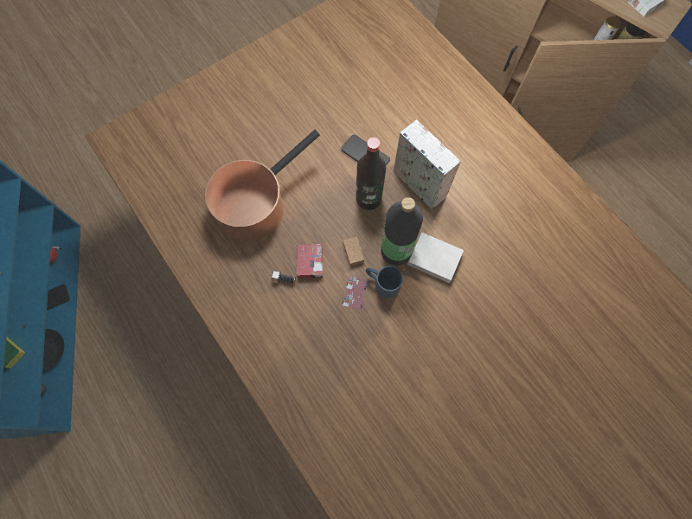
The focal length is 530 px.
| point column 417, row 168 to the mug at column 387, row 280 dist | 1 ft |
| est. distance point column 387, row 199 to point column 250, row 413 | 3 ft |
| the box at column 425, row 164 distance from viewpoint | 5 ft |
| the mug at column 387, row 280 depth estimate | 5 ft |
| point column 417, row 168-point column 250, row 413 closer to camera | point column 417, row 168 |
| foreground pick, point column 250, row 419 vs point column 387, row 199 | point column 387, row 199 |
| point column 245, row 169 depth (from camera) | 5 ft |
